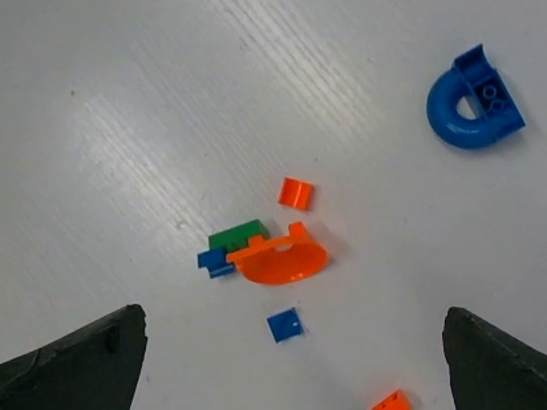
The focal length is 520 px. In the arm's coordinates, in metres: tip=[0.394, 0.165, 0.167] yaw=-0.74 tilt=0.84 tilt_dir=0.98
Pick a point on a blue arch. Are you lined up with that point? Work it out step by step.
Blue arch: pixel (475, 102)
Spot straight below the gripper: (346, 271)
Error right in the image ≈ 0.067 m
Error up in the image ≈ 0.090 m
Image right, in the arm's axes = (cos(yaw), sin(yaw)) = (cos(-0.74), sin(-0.74)) = (0.738, -0.674)
Image up, in the arm's axes = (-sin(yaw), cos(yaw)) = (0.674, 0.738)
Move = error right × image right + error up × image up = 0.067 × (0.738, -0.674) + 0.090 × (0.674, 0.738) = (0.110, 0.021) m
Target = tip + move = (0.394, 0.165) + (0.110, 0.021) = (0.504, 0.186) m
Distance to move = √(0.110² + 0.021²) = 0.112 m
Lined up (within 0.02 m)? 0.112 ≥ 0.02, so no
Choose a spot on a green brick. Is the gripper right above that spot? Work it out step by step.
Green brick: pixel (236, 236)
Spot straight below the gripper: (346, 271)
Error right in the image ≈ -0.061 m
Error up in the image ≈ 0.020 m
Image right, in the arm's axes = (cos(yaw), sin(yaw)) = (cos(-0.74), sin(-0.74)) = (0.738, -0.674)
Image up, in the arm's axes = (-sin(yaw), cos(yaw)) = (0.674, 0.738)
Move = error right × image right + error up × image up = -0.061 × (0.738, -0.674) + 0.020 × (0.674, 0.738) = (-0.032, 0.056) m
Target = tip + move = (0.394, 0.165) + (-0.032, 0.056) = (0.362, 0.221) m
Distance to move = √((-0.032)² + 0.056²) = 0.064 m
Lined up (within 0.02 m)? 0.064 ≥ 0.02, so no
